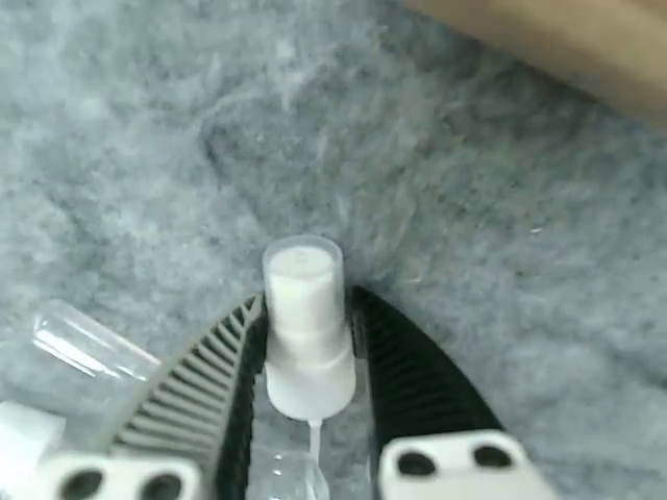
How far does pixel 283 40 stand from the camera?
0.104m

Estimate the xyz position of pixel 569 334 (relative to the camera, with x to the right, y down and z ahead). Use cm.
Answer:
(7.0, 2.4, 13.9)

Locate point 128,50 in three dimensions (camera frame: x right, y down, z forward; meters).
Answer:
(-0.045, -0.045, 0.105)

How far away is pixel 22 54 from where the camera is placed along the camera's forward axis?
0.345 ft

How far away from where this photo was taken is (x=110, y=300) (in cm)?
13.2

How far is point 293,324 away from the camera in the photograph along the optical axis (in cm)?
11.8

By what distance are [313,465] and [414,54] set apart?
0.133m

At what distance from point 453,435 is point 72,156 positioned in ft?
0.347

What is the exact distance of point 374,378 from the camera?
0.097 meters

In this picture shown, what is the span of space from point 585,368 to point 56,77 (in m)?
0.162

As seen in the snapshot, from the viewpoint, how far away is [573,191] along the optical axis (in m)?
0.120

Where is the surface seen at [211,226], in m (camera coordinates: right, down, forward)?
(-0.032, -0.007, 0.123)

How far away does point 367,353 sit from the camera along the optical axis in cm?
10.5

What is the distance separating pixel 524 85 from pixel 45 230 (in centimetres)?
12.4

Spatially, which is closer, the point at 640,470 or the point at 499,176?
the point at 499,176

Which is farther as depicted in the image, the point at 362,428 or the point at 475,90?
the point at 362,428

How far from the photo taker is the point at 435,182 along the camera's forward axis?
119mm

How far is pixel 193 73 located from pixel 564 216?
0.098 meters

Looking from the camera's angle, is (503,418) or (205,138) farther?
(503,418)

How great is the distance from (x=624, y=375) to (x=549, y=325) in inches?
1.24

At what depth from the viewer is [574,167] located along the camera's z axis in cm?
11.8
